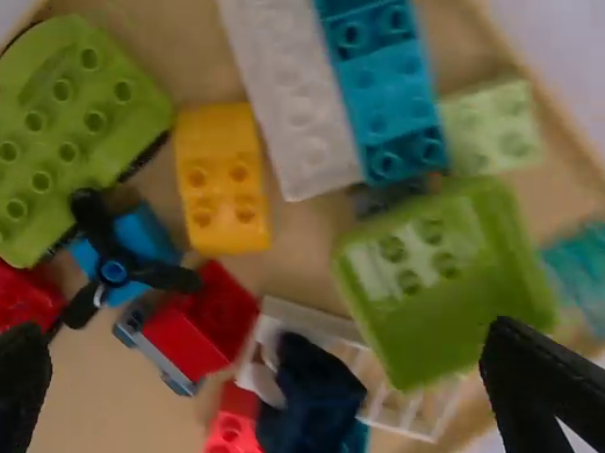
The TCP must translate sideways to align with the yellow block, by 0.018m to the left.
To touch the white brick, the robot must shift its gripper 0.007m to the right, 0.038m up and 0.104m forward.
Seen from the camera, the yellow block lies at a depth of 0.176m.
